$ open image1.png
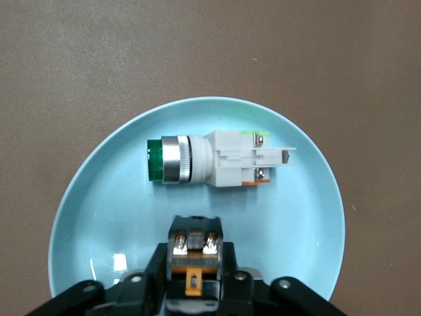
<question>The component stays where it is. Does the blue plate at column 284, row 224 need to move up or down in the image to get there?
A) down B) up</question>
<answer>B)</answer>
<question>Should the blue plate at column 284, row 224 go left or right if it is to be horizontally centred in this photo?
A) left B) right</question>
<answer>A)</answer>
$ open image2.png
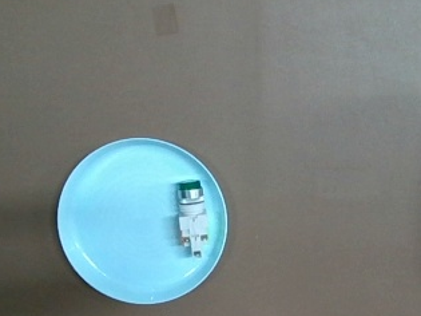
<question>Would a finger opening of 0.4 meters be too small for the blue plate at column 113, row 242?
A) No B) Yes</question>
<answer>A)</answer>
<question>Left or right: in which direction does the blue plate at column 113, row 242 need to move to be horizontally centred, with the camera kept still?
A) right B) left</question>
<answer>A)</answer>
